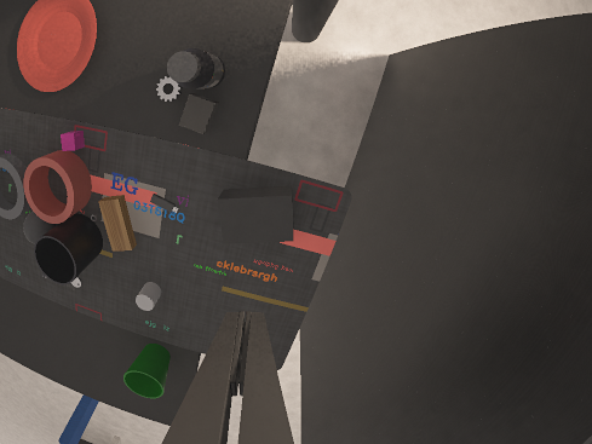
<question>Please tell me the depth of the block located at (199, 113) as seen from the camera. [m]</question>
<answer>I'd estimate 0.363 m.</answer>
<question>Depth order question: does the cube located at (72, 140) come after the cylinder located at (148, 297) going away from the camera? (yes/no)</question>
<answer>No.</answer>
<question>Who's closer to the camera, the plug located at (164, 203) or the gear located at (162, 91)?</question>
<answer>The gear, by the look of it.</answer>
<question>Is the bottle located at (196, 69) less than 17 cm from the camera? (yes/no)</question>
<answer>No.</answer>
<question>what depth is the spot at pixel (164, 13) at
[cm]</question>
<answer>It's roughly 33.0 cm from the lens.</answer>
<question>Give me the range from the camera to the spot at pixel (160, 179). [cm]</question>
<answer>41.5 cm.</answer>
